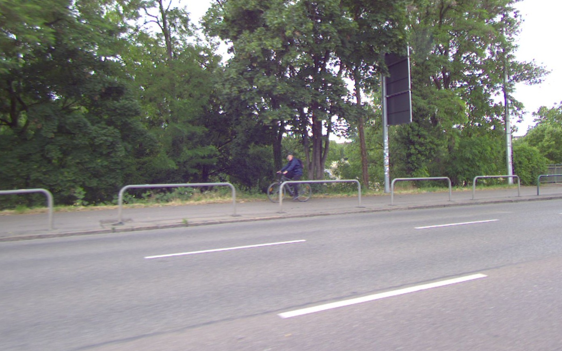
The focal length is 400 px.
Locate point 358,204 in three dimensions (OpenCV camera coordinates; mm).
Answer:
(2420, 875, 12781)

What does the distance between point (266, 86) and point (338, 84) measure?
9.52 ft

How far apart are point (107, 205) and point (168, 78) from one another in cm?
891

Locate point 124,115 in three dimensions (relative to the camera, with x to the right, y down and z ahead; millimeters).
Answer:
(-6218, -2271, 15421)

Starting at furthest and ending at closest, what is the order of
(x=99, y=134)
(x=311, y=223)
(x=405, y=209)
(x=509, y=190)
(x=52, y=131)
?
(x=509, y=190) > (x=99, y=134) > (x=52, y=131) > (x=405, y=209) > (x=311, y=223)

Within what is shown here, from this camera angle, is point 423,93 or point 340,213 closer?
point 340,213

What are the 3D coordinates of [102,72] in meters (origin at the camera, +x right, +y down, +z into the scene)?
(-8.42, -4.65, 18.19)

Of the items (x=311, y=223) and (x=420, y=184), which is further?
(x=420, y=184)

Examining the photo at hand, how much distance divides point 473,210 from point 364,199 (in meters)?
3.65

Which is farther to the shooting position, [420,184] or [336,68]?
[420,184]

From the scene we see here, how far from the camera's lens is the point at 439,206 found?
43.1 feet

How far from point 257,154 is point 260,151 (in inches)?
15.4

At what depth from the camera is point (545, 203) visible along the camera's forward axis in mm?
13916

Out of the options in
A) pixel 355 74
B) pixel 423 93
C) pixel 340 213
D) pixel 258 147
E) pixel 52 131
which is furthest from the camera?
pixel 258 147

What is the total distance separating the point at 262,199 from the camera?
14.1 metres

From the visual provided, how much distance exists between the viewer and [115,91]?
17779mm

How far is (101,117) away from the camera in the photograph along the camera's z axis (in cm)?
1587

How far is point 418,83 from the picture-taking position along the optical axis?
21.3 metres

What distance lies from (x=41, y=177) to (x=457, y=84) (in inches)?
855

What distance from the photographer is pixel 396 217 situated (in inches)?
408

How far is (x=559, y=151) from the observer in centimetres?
5856

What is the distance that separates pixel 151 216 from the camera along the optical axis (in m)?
10.1

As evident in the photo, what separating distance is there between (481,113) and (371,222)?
62.7 feet
